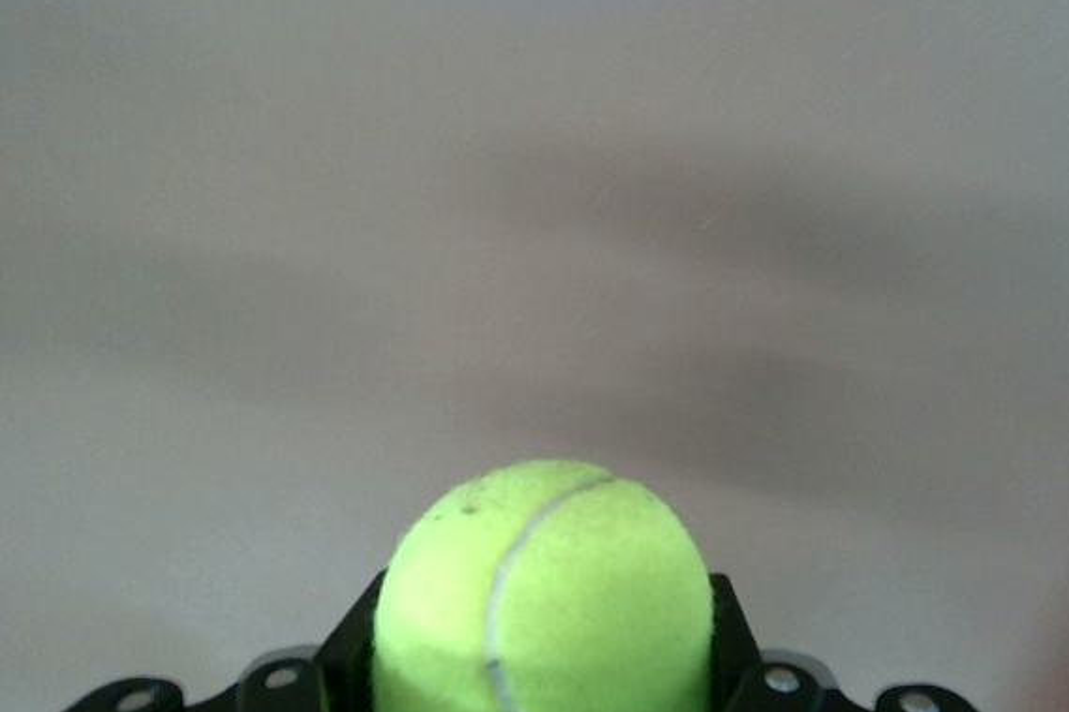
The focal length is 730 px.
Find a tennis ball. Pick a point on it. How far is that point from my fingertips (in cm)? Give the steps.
Where the fingertips would meet: at (558, 607), depth ≈ 16.4 cm
Tennis ball: at (545, 611), depth ≈ 11.2 cm
Forward = object depth − fingertip depth = 11.2 − 16.4 = -5.2 cm
Right of the fingertips ≈ 0.2 cm
Down from the fingertips ≈ -1.8 cm
Distance = √(forward² + right² + down²) = √((-5.2)² + 0.2² + (-1.8)²) = 5.5 cm
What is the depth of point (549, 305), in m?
0.281
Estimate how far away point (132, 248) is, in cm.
26.8
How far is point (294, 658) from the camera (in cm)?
12.0
